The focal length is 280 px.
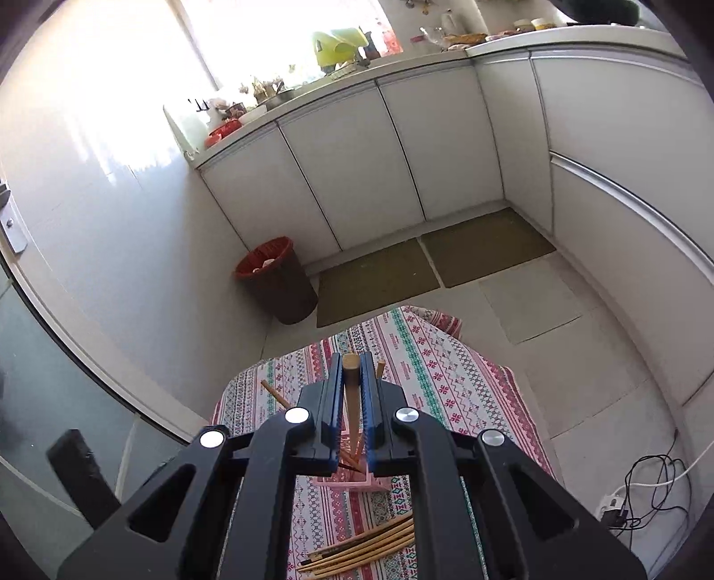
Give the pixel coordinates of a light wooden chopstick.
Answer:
[351,402]

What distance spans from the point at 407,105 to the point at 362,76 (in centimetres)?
19.8

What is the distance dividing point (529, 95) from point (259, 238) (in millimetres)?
1196

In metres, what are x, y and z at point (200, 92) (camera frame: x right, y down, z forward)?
(-0.831, -1.108, 1.016)

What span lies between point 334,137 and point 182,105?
0.761 metres

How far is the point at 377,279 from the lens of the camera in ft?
3.704

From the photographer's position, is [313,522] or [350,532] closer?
[350,532]

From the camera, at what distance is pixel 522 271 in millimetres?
842

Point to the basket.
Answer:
(353,481)

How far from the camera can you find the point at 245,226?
3.712ft

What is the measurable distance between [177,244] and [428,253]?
968 millimetres

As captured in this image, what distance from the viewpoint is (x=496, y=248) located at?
38.34 inches

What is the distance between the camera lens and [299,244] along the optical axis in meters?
1.206

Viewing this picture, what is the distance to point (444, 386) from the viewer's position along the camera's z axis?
0.420m

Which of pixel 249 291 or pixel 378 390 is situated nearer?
pixel 378 390

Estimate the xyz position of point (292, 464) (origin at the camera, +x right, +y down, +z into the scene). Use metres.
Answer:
(-0.016, 0.046, 0.064)

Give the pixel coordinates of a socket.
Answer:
[611,503]

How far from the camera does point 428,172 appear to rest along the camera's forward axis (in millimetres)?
1009

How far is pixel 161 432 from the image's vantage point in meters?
0.417
